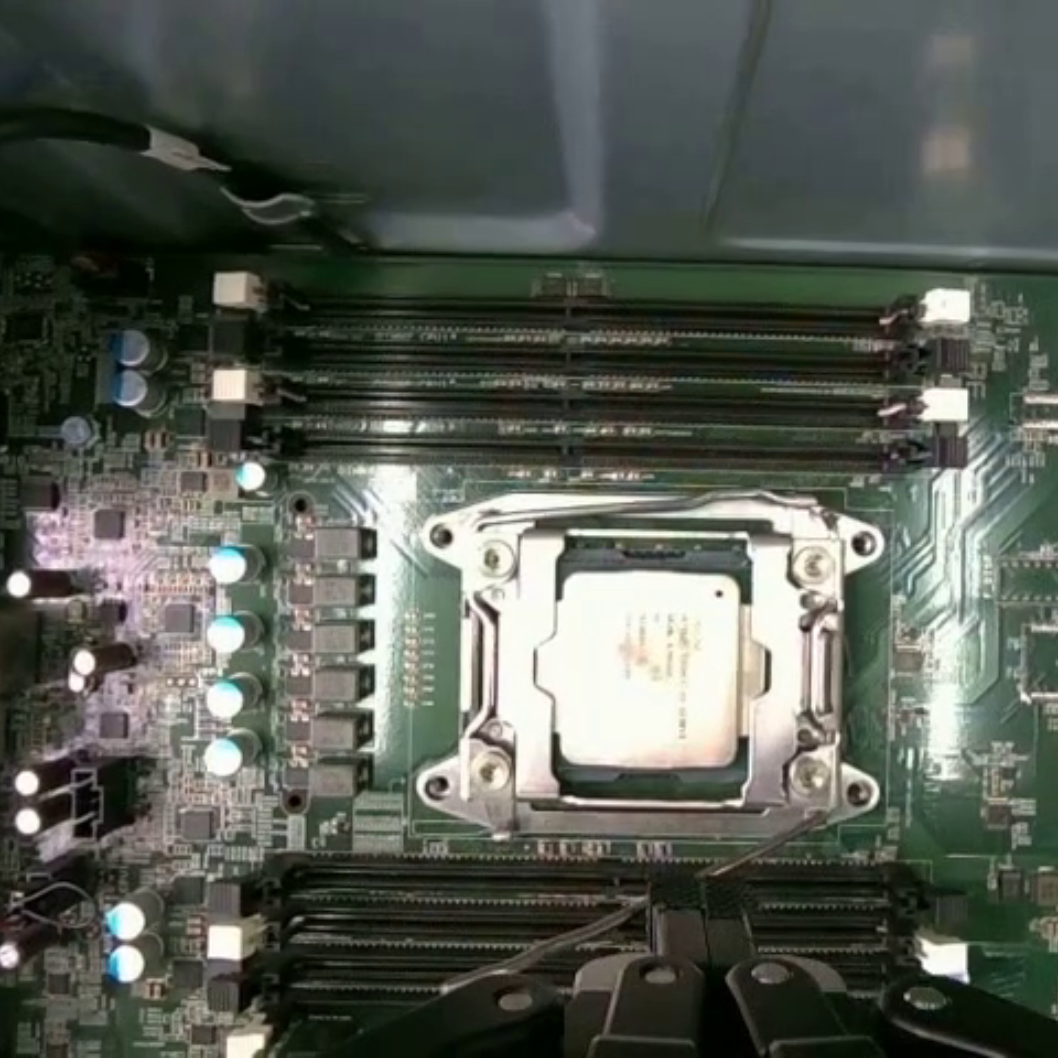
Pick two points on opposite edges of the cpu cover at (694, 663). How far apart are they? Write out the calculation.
Actual size ~ 8.3 cm
Edge pixels: (462, 662), (844, 665)
Size in the image = sqrt((844 - 462)**2 + (665 - 662)**2) = 382 px
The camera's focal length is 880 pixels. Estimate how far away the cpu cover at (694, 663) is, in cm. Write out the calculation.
Depth = focal length * actual size / size in the image = 880 * 8.3 / 382 = 19.1 cm
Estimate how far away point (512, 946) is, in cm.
18.8
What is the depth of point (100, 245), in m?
0.187
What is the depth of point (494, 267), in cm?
19.4
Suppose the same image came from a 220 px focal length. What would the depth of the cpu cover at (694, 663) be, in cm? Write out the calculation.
Depth = focal length * actual size / size in the image = 220 * 8.3 / 382 = 4.8 cm
